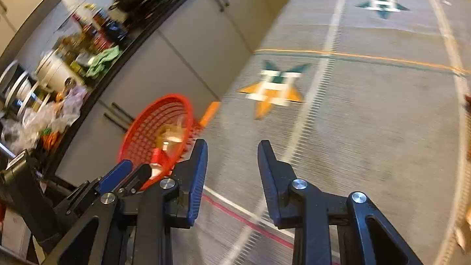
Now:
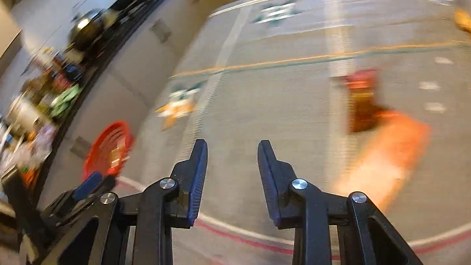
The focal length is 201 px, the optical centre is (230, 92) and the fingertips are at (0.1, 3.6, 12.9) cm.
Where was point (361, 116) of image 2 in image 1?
out of view
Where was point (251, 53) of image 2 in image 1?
[362, 42]
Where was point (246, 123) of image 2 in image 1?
[372, 128]
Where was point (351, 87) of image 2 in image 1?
out of view
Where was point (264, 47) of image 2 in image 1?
[376, 39]
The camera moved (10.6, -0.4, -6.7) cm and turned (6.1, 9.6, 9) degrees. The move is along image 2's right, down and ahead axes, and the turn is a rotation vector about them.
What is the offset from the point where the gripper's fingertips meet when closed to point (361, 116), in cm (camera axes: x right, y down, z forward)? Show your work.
Match in image 1: out of view, so can't triangulate
Depth ≈ 16.9 cm
Right of the camera ≈ 13.1 cm
Down from the camera ≈ 2.4 cm
Offset = (right, down, depth) − fingertips = (13.1, 2.4, 16.9) − (0.1, 3.6, 12.9) = (13.0, -1.2, 4.0) cm
Between the fingers? no
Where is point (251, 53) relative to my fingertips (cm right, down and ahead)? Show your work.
Match in image 1: (362, 42)
Lens distortion: too large to triangulate
Depth ≈ 34.7 cm
Right of the camera ≈ 3.6 cm
Down from the camera ≈ -6.9 cm
Offset = (right, down, depth) − fingertips = (3.6, -6.9, 34.7) − (0.1, 3.6, 12.9) = (3.5, -10.5, 21.8) cm
Between the fingers? no
